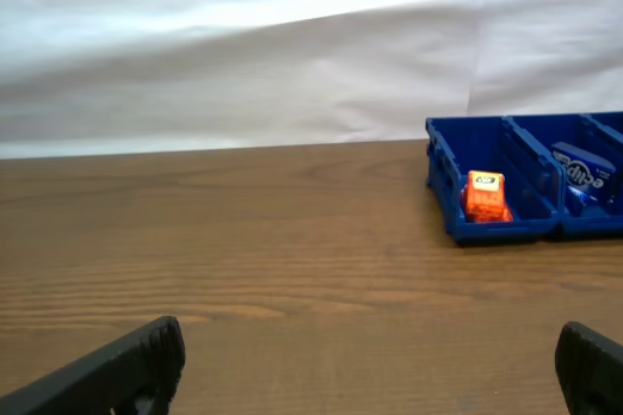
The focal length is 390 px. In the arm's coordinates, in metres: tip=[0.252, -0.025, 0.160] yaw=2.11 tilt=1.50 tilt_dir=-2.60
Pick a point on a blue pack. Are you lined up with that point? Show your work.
Blue pack: pixel (591, 171)
Spot straight below the gripper: below the picture
Offset right in the picture ≈ 0.226 m
Offset up in the picture ≈ 0.326 m
Picture right, in the arm's axes = (cos(yaw), sin(yaw)) = (cos(2.11), sin(2.11)) = (-0.513, 0.858)
Picture up, in the arm's axes = (-sin(yaw), cos(yaw)) = (-0.858, -0.513)
Move = offset right × picture right + offset up × picture up = 0.226 × (-0.513, 0.858) + 0.326 × (-0.858, -0.513) = (-0.396, 0.027) m
Goal = tip + move = (0.252, -0.025) + (-0.396, 0.027) = (-0.144, 0.002) m
Distance to move = √((-0.396)² + 0.027²) = 0.397 m
Lined up (within 0.02 m)? 0.397 ≥ 0.02, so no
